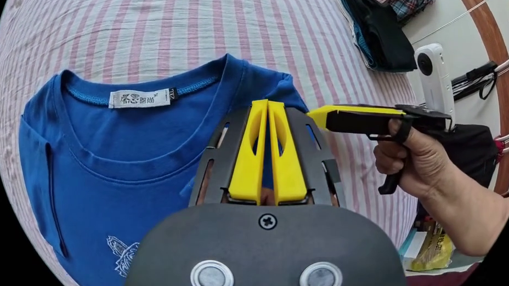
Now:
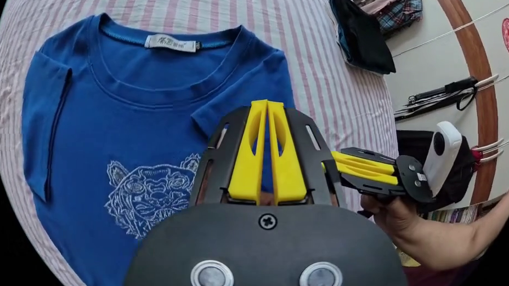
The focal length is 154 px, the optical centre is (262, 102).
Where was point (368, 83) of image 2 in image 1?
[392, 86]
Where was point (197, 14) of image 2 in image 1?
[169, 46]
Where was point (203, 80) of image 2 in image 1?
[185, 142]
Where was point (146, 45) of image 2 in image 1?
[111, 106]
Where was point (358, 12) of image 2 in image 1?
[373, 3]
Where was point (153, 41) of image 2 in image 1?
[117, 100]
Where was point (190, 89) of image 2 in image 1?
[169, 157]
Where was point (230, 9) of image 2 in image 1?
[214, 28]
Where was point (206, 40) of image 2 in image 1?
[183, 82]
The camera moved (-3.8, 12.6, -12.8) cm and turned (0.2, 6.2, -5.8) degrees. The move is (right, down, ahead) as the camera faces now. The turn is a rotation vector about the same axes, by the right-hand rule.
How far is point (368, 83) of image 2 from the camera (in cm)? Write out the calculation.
Match in image 1: (392, 86)
Lens distortion: too large to triangulate
Depth ≈ 98.2 cm
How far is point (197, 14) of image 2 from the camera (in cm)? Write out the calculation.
Match in image 1: (169, 46)
Lens distortion: too large to triangulate
Depth ≈ 43.6 cm
